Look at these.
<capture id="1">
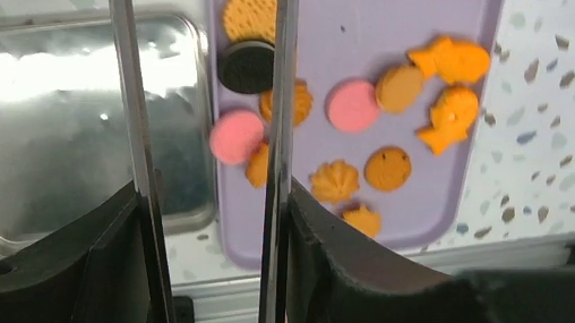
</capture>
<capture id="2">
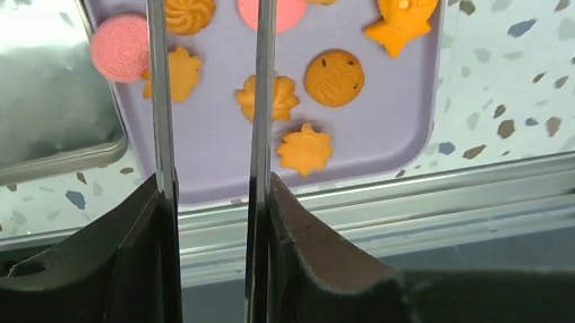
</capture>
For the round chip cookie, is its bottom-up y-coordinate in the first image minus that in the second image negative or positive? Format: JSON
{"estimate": "negative"}
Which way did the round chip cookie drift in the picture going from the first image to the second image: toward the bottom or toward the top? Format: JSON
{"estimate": "toward the top"}
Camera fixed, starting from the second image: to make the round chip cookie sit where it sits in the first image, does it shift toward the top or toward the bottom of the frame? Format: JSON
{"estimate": "toward the bottom"}
